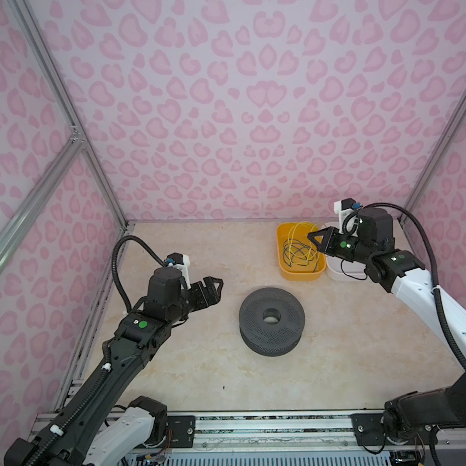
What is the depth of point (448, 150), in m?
0.988
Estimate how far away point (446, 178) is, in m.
1.015
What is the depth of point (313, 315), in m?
0.968
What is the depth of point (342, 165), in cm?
107.5
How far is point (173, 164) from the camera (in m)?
1.064
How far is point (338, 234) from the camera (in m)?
0.706
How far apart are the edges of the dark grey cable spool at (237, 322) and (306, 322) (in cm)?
20.3
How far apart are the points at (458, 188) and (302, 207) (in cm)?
53.4
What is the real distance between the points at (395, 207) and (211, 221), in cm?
75.7
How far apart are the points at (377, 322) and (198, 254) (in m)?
0.670
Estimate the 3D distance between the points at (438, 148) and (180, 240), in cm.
98.4
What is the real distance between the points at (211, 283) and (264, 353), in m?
0.328
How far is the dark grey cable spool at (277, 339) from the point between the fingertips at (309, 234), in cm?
31.1
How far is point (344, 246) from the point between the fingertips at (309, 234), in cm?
13.1
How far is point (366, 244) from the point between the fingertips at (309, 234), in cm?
18.0
